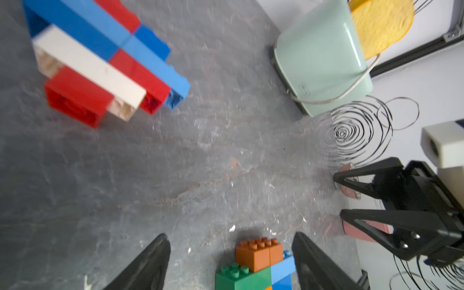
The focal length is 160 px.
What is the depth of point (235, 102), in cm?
27.7
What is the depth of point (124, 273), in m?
0.07
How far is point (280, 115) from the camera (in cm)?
38.5
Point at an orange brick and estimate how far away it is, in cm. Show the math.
Location: (252, 252)
Opposite edges: (235, 259), (269, 253)
Span in the image = sqrt((269 - 235)^2 + (259 - 253)^2) = 35 px
Physical span ≈ 4.3 cm
Depth = focal length * physical span / span in the image = 160 * 4.3 / 35 = 19.7 cm
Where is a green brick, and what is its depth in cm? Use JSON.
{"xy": [234, 278], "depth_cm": 17.0}
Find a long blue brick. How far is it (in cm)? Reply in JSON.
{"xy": [52, 10], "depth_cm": 10.9}
